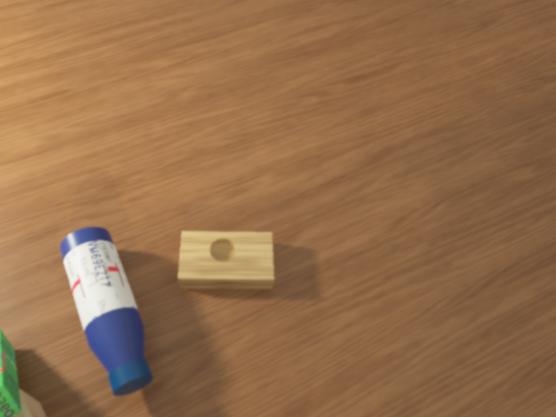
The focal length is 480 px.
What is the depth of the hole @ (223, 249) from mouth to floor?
0.009 meters
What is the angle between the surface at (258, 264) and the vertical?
90°
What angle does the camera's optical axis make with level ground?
56°
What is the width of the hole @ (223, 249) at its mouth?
0.023 meters
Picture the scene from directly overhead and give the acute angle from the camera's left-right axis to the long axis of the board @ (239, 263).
2°
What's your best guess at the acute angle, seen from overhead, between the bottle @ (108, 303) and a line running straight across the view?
63°
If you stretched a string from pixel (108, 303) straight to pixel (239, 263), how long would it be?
0.113 meters
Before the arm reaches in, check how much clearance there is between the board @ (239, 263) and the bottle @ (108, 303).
0.039 meters
